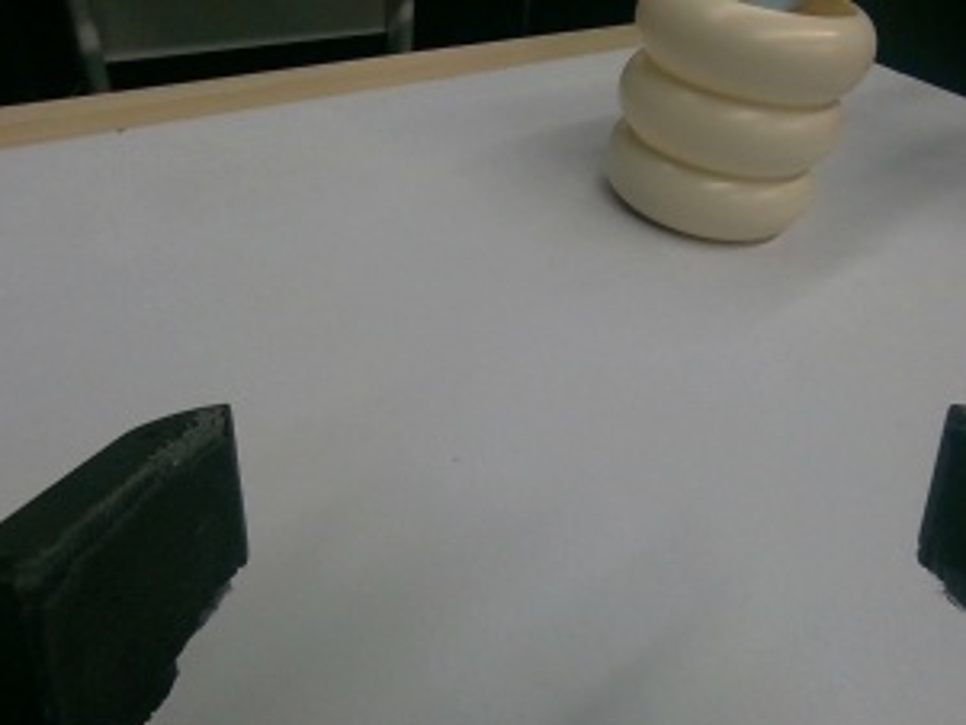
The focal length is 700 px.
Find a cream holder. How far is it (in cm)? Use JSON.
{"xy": [739, 72], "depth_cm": 27.5}
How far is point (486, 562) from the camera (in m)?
0.187
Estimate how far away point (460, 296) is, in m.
0.271
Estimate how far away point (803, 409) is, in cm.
25.3
